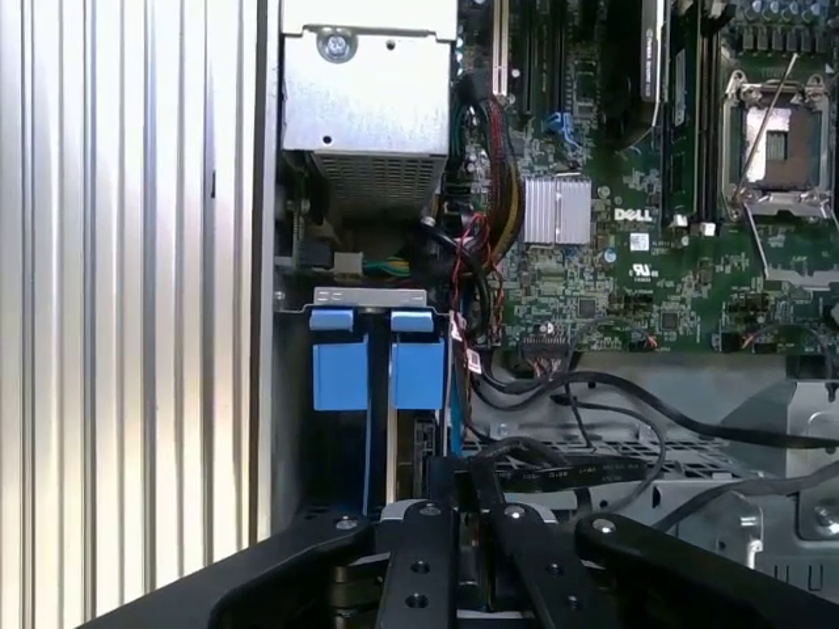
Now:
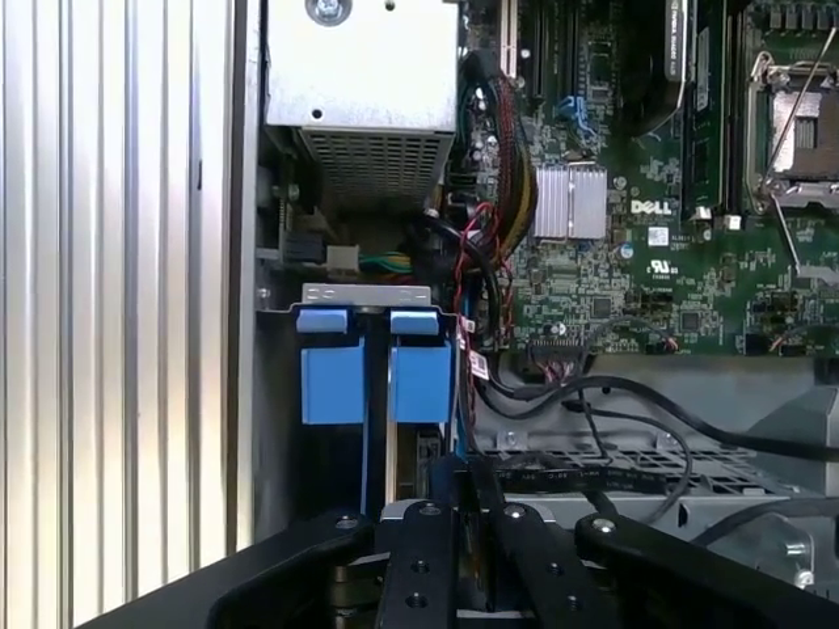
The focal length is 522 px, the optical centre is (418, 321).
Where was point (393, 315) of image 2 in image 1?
[394, 314]
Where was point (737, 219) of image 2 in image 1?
[712, 226]
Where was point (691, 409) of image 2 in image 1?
[670, 402]
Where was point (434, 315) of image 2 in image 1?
[430, 314]
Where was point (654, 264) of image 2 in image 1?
[636, 267]
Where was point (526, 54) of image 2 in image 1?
[516, 73]
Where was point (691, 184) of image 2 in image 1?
[670, 193]
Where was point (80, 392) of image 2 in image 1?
[102, 387]
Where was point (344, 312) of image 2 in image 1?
[350, 312]
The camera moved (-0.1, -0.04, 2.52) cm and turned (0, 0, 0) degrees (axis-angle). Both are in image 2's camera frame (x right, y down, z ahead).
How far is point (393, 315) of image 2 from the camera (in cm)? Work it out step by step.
Match in image 1: (394, 314)
Lens distortion: small
With the camera's turn undone = (394, 314) rotated by (0, 0, 0) degrees = (394, 314)
Disparity in x = 394 - 393 = 1 px, too small to triangulate
Estimated depth ≈ 17.8 cm
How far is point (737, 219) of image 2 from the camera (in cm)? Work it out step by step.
Match in image 1: (712, 226)
Lens distortion: small
With the camera's turn undone = (712, 226) rotated by (0, 0, 0) degrees = (712, 226)
Disparity in x = 712 - 737 = -25 px
Pixels from centre = 712 - 418 = 294 px
Depth = (focal length × move right - pixels from centre × move ahead) / disparity = (522 × (-0.1) - 294 × 2.52) / (-25) = (-52.2 - 740.88) / (-25) = -793.08 / (-25) = 31.7 cm
